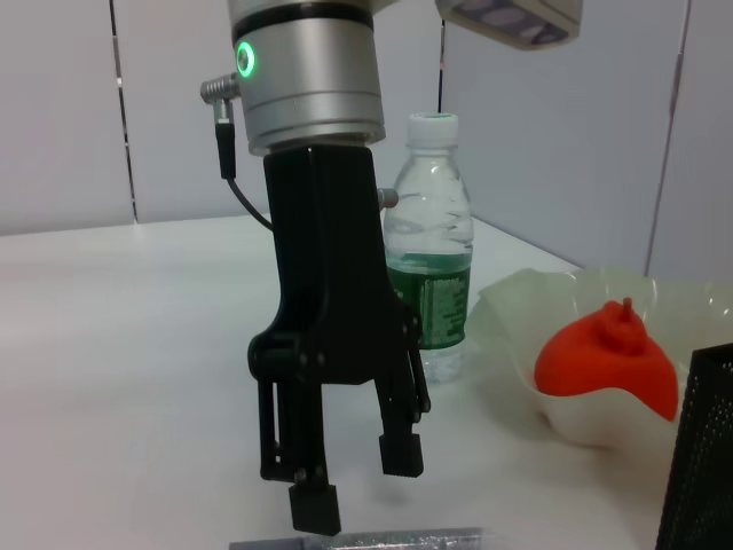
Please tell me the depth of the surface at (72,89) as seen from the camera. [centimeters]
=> The surface at (72,89) sits about 77.8 cm away.
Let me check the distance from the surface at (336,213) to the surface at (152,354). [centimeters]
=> Roughly 29.5 cm.
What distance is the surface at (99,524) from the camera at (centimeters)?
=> Roughly 33.8 cm from the viewpoint.
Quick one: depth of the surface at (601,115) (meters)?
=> About 0.658 m from the camera.
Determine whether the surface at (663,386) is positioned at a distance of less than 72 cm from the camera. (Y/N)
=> Y
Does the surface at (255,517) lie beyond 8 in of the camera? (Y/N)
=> Y
